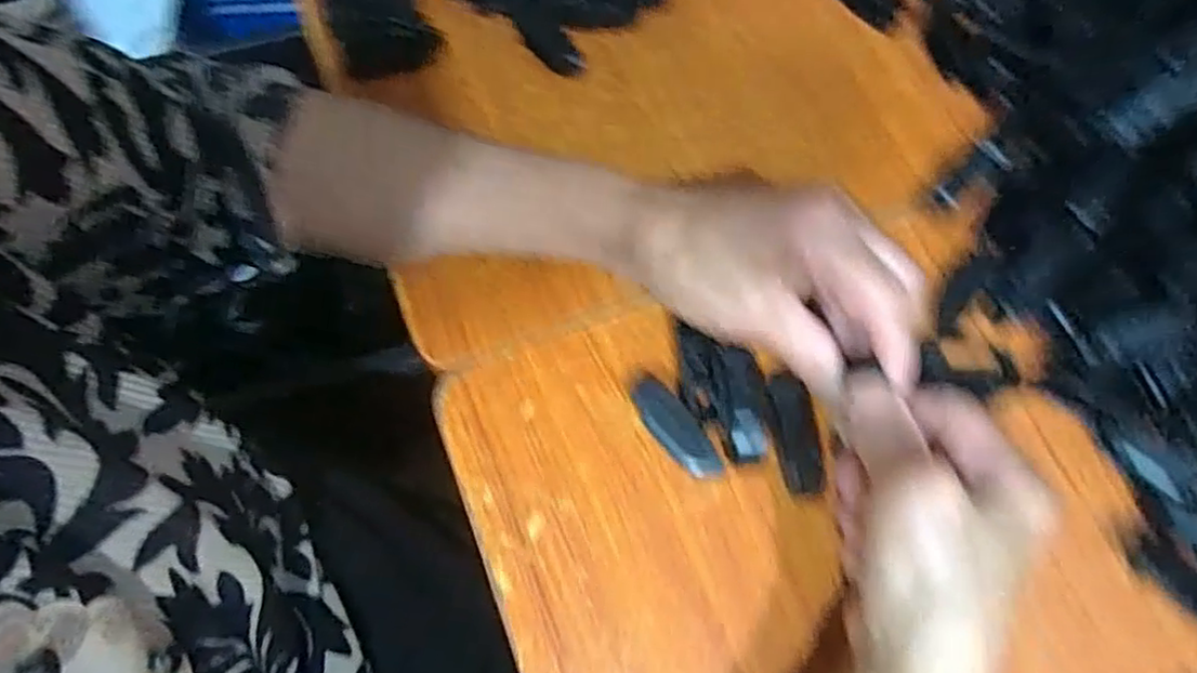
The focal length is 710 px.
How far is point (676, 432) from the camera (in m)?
0.321
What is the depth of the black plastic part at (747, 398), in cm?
32.8
